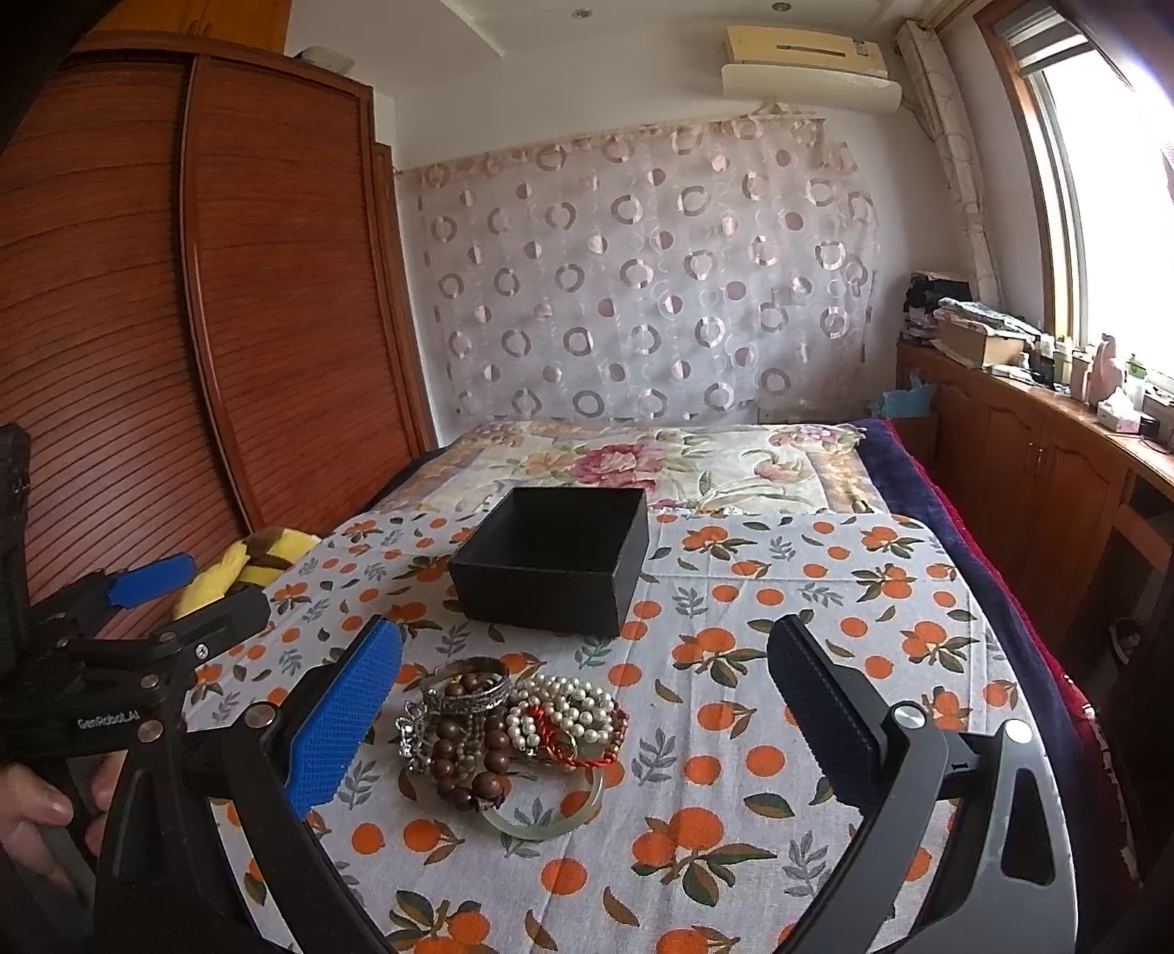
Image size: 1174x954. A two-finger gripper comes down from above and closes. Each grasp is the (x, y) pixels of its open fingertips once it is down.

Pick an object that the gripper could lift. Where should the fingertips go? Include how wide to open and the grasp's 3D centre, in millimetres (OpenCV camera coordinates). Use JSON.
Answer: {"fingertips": [[601, 567], [659, 581]], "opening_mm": 49, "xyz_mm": [33, 58, 330]}

